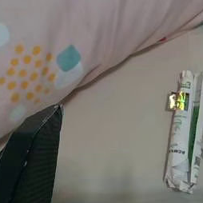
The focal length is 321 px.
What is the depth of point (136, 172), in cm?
33.0
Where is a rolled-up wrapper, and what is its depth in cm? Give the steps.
Pixel: (183, 130)
Opposite edges: (182, 191), (188, 70)
Apparent size = √((188 - 182)² + (191 - 70)²) = 121 px
Actual size ≈ 13.6 cm
Depth = focal length × actual size / apparent size = 321 × 13.6 / 121 = 36.1 cm
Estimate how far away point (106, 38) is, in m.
0.304
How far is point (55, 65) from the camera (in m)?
0.287
